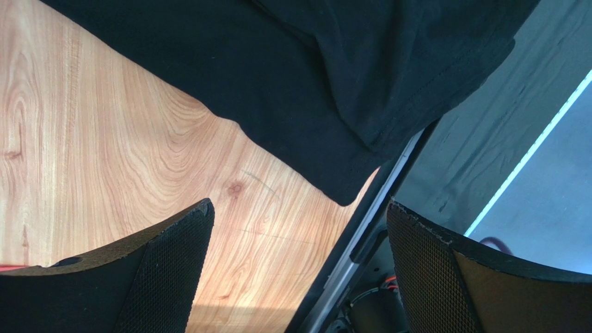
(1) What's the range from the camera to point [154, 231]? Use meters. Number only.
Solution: 0.101
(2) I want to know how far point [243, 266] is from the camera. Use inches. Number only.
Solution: 11.3
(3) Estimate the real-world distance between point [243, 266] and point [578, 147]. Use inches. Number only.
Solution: 14.4
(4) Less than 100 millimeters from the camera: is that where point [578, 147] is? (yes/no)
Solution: No.
